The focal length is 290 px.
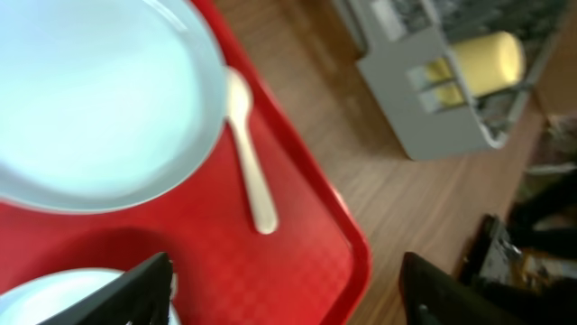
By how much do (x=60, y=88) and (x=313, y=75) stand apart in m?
0.23

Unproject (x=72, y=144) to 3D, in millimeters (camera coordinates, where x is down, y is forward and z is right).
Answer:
(-13, 200, -150)

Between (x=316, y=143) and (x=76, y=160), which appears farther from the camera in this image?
(x=316, y=143)

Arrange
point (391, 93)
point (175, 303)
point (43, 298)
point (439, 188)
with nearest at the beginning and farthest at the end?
1. point (43, 298)
2. point (175, 303)
3. point (391, 93)
4. point (439, 188)

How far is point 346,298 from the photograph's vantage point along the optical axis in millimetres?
314

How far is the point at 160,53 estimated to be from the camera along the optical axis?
0.23 meters

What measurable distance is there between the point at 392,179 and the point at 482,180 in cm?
24.4

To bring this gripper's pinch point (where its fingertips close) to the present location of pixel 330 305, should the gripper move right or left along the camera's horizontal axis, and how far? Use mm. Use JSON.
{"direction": "right", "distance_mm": 45}

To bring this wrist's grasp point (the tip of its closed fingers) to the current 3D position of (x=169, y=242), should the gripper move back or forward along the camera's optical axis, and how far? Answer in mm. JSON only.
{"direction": "forward", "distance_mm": 135}

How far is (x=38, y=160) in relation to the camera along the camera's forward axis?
0.19 metres

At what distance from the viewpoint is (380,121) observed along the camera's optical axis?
37.8 cm

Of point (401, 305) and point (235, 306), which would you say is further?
point (401, 305)

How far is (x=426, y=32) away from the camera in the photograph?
289mm

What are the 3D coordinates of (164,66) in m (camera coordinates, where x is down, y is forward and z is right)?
(-0.078, 0.235, -0.100)

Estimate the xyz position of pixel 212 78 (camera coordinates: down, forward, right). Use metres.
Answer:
(-0.071, 0.243, -0.064)

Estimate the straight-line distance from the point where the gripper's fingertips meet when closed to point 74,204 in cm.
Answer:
16.9

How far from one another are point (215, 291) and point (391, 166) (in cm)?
26.1

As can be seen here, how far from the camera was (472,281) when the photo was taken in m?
0.43

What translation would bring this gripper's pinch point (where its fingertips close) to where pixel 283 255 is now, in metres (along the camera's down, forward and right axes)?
(0.056, 0.189, -0.004)

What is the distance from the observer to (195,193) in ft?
0.80

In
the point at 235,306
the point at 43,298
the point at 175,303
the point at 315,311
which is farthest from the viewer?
the point at 315,311

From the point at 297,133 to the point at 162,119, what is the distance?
5.16 inches

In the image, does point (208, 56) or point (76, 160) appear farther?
point (208, 56)

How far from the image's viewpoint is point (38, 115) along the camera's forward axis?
191 mm

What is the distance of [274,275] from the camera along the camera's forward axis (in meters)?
0.28

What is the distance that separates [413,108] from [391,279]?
0.21 meters

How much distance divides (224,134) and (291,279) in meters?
0.15
